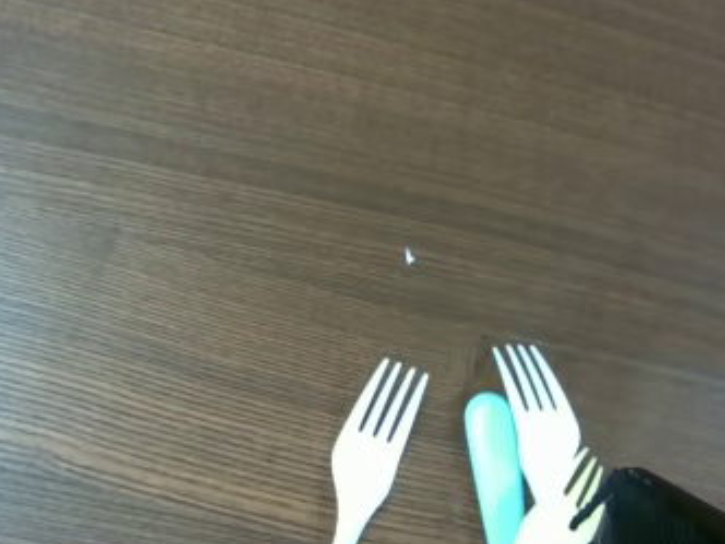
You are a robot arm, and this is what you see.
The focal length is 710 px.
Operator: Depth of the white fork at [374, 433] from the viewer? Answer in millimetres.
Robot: about 292mm
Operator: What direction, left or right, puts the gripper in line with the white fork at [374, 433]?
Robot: right
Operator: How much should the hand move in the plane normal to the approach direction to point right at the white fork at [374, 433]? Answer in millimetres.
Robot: 43mm right, 123mm down
